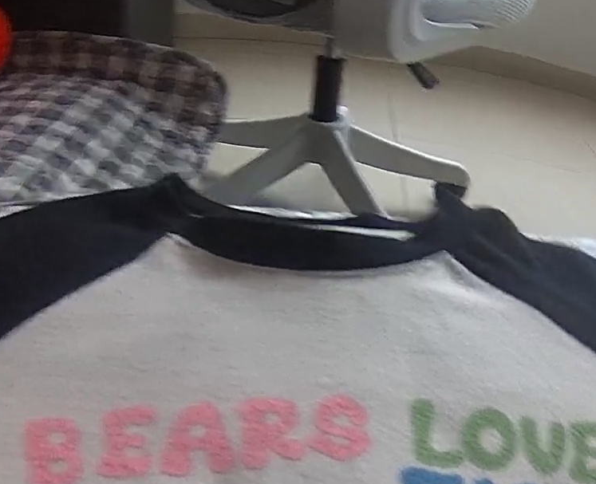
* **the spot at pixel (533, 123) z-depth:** 1681 millimeters
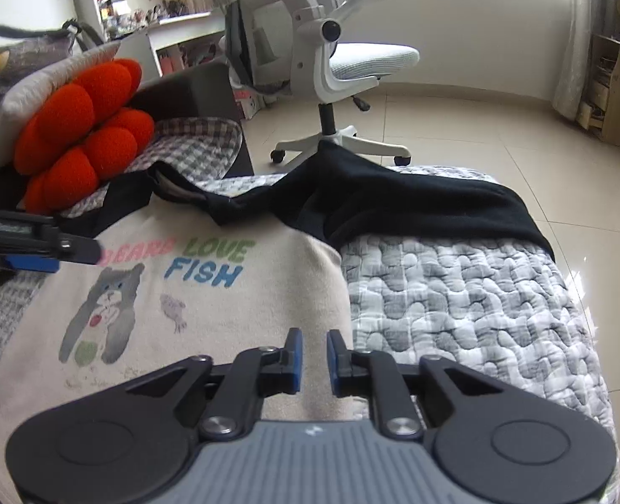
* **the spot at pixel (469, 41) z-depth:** 1472 millimeters
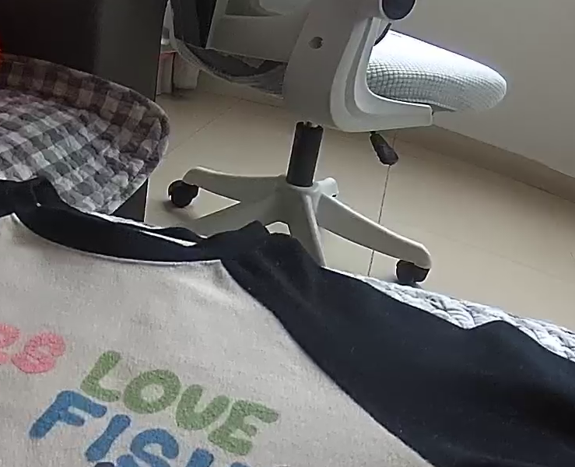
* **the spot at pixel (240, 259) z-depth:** 319 millimeters
